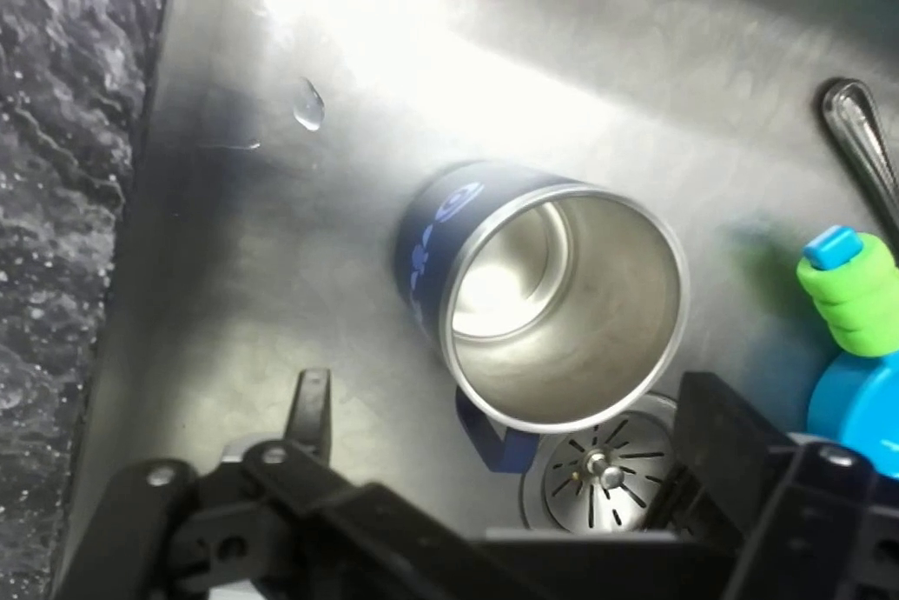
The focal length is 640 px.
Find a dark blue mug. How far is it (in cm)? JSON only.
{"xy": [432, 253], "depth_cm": 23.1}
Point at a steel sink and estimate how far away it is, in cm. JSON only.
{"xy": [207, 383], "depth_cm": 30.4}
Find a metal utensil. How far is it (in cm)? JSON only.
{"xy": [867, 156], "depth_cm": 30.7}
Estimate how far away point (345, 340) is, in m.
0.309
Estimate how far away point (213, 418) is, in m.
0.310
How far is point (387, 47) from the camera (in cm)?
26.9
